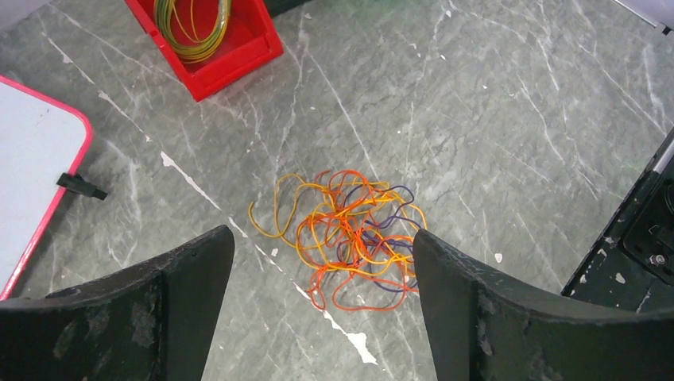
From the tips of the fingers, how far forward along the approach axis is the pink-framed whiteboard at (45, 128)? about 16.7 centimetres
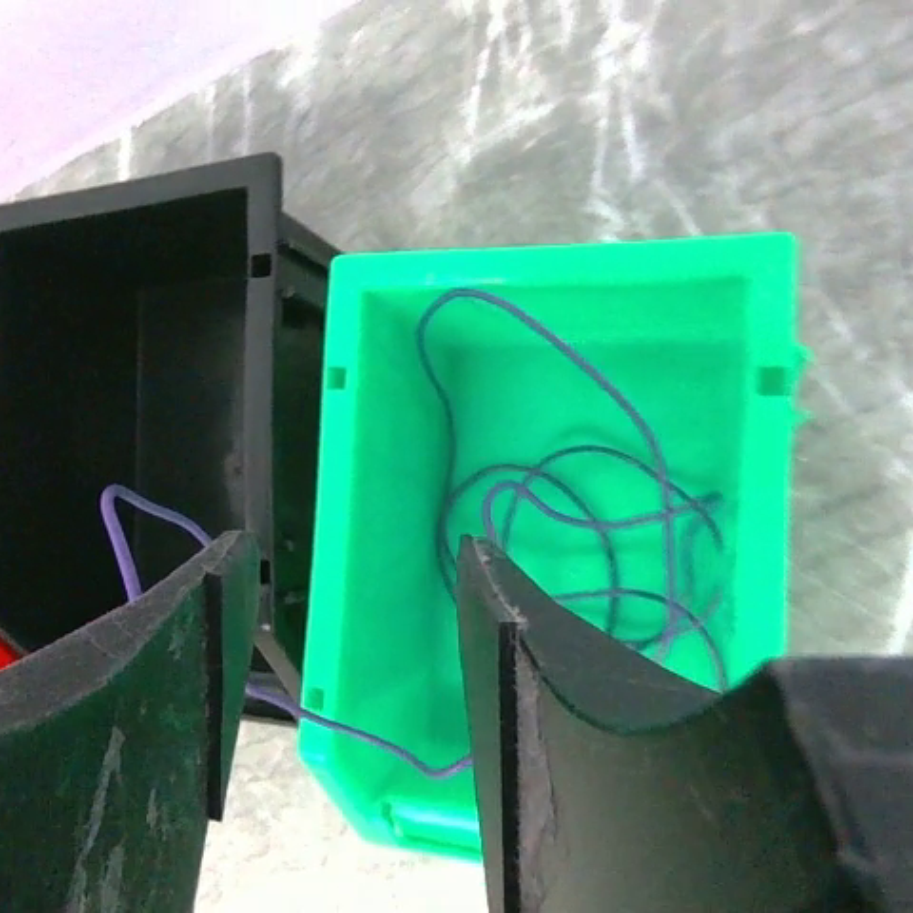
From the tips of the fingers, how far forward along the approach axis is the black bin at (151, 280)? about 18.8 centimetres
